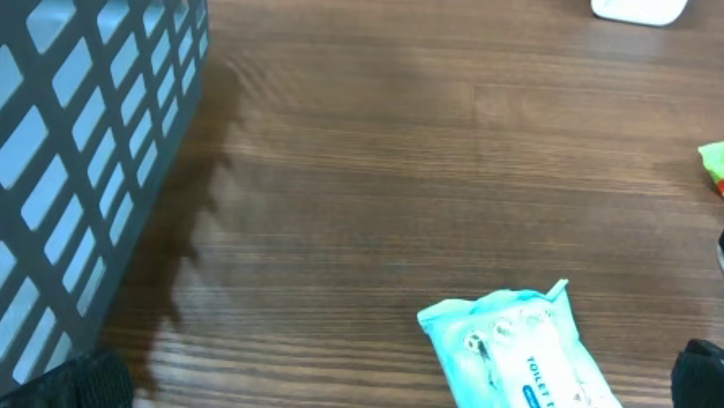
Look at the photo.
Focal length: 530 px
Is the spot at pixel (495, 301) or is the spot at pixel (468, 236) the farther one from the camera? The spot at pixel (468, 236), it's more distant.
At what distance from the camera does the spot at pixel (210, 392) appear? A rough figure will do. Maybe 27 cm.
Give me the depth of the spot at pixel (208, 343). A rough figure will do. 28 cm, roughly.
